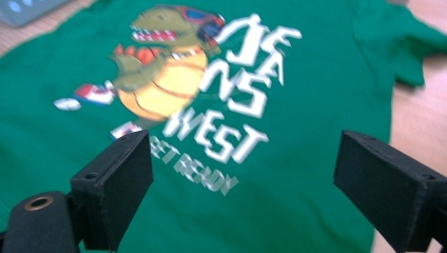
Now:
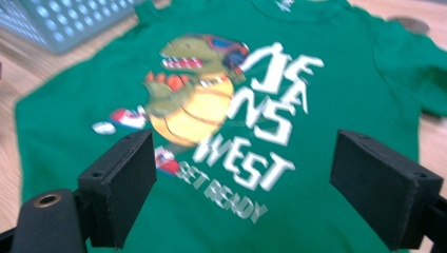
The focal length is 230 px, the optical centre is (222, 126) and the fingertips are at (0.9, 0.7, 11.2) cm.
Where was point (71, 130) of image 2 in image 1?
[30, 107]
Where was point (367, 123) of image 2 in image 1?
[342, 94]
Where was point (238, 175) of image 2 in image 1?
[210, 148]
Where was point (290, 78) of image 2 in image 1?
[266, 50]
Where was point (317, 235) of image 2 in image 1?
[288, 205]
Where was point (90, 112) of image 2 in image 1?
[52, 88]
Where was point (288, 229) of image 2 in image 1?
[259, 200]
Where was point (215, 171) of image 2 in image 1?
[186, 145]
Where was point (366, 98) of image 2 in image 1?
[342, 69]
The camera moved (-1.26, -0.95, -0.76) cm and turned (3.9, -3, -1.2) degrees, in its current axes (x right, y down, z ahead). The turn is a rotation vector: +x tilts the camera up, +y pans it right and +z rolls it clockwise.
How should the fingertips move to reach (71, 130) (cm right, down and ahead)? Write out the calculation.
Same point in image 1: (30, 107)
Lens distortion: small
Without the rotation = (30, 107) rotated by (-3.9, 3, 1.2) degrees = (51, 119)
Parallax in x = 51 - 71 = -20 px
Pixels from centre = 51 - 222 = -171 px
Depth = (focal length * move right - pixels from centre * move ahead) / parallax = (230 * (-1.26) - (-171) * (-0.76)) / (-20) = (-289.8 - 129.96) / (-20) = -419.76 / (-20) = 21.0 cm
Right of the camera: about -14.0 cm
Down from the camera: about 0.4 cm
From the fingertips = (right, down, depth) - fingertips = (-14.0, 0.4, 21.0) - (0.9, 0.7, 11.2) = (-14.9, -0.3, 9.8) cm
Between the fingers? no
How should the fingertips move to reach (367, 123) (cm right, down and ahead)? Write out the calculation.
Same point in image 1: (342, 94)
Lens distortion: small, but the parallax is too slight for a reliable depth
Depth: about 19.0 cm
Right of the camera = (x - centre x) * depth / focal length = (367 - 222) * 19.0 / 230 = 12.0 cm
Down from the camera = (y - centre y) * depth / focal length = (123 - 126) * 19.0 / 230 = -0.2 cm
From the fingertips = (right, down, depth) - fingertips = (12.0, -0.2, 19.0) - (0.9, 0.7, 11.2) = (11.1, -0.9, 7.8) cm
Between the fingers? no
